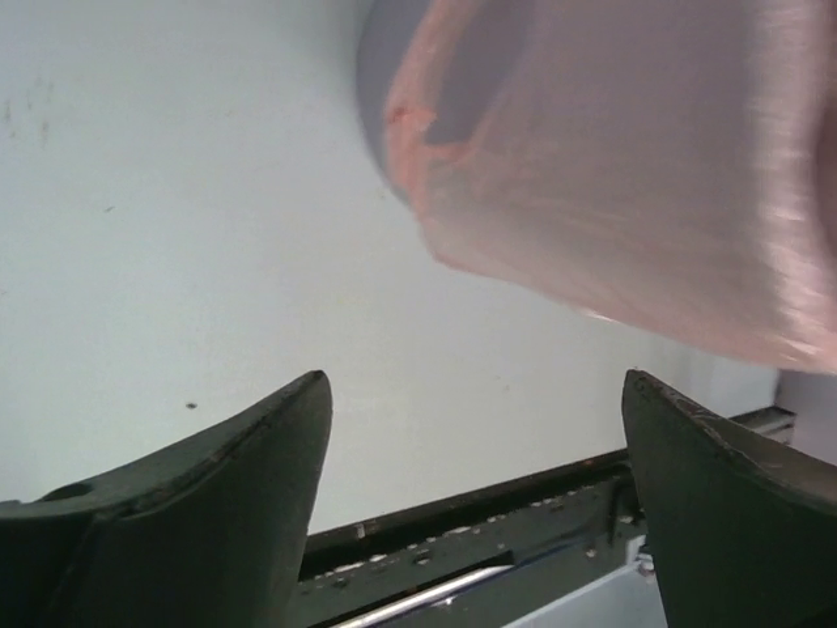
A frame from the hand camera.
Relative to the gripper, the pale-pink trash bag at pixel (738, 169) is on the right.
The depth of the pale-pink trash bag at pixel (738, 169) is fifteen centimetres.
